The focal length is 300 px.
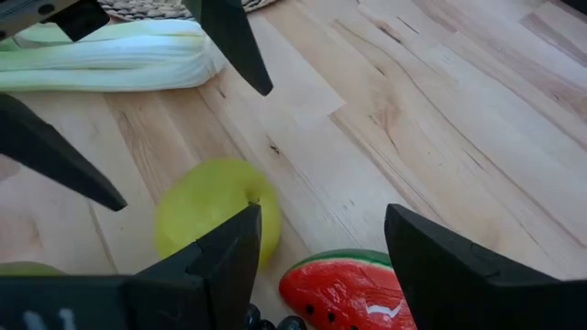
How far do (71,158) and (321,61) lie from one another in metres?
0.216

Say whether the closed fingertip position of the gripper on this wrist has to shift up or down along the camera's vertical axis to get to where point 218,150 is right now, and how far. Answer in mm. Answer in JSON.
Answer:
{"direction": "up", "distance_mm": 31}

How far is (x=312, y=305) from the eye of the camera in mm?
180

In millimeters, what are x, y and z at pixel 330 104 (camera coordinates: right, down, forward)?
(28, -53, 256)

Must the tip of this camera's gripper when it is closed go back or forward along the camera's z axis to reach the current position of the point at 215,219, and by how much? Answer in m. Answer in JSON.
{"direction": "forward", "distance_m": 0.047}

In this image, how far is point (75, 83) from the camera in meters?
0.266

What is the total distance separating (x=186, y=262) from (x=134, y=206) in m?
0.199

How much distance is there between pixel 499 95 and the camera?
0.801ft

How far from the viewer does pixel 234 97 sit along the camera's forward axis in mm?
268

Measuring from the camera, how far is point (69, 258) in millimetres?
220

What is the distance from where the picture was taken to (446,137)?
0.233m

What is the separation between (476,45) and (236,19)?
0.774 feet

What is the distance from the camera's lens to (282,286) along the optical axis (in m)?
0.188

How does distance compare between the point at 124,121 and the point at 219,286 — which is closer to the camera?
the point at 219,286

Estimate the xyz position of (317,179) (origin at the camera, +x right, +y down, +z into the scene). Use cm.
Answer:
(1.5, 1.0, 22.9)

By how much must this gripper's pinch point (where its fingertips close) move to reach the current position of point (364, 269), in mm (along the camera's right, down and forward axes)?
(26, 40, 57)

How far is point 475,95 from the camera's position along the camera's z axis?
246 millimetres

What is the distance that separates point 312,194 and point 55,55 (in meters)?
0.258

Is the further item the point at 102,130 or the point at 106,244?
the point at 102,130

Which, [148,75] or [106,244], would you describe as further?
[148,75]

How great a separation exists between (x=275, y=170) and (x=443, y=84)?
0.160m

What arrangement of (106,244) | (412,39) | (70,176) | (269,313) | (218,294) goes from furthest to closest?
(412,39) → (106,244) → (269,313) → (70,176) → (218,294)

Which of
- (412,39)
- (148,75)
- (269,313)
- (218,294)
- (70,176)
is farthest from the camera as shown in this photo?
(412,39)

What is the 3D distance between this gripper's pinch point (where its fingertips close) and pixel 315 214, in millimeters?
110

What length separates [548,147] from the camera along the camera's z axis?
223mm

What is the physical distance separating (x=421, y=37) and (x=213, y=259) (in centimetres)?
28.7

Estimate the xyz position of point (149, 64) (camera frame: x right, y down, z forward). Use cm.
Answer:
(-12.4, -8.5, 24.8)
